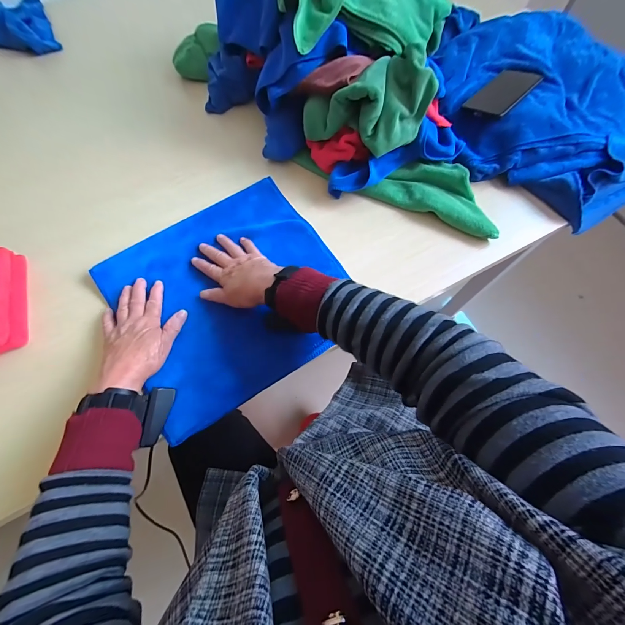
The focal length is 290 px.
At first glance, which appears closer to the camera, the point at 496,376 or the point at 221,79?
the point at 496,376

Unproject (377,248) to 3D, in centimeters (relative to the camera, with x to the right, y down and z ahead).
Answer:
(11.1, -11.1, 50.4)

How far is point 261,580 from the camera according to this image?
178 mm

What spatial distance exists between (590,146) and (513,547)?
67.2cm

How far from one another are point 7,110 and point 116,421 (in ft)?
3.432

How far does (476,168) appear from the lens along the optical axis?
52.9cm

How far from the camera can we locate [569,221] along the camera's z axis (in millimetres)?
516

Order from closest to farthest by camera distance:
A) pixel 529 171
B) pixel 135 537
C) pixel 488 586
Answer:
1. pixel 488 586
2. pixel 135 537
3. pixel 529 171

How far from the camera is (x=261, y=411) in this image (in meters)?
1.152

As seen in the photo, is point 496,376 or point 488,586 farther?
point 496,376

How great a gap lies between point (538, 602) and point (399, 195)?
514mm

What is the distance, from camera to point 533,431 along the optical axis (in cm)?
17.9

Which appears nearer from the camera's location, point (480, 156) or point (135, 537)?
point (135, 537)

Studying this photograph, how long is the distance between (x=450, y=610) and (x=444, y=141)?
593mm

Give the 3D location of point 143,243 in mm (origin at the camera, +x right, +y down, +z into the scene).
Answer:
(-278, -113, 482)

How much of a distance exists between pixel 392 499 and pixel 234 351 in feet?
0.976

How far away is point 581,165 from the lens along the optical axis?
0.508m

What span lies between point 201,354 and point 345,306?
0.234 metres

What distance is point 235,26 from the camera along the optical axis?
574 mm

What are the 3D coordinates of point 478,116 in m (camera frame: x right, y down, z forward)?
(0.308, -0.362, 0.542)

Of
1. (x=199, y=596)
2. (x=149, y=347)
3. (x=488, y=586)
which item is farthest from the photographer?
(x=149, y=347)

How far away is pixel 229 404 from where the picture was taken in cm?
40.5

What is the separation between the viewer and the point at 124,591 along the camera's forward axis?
0.269 meters
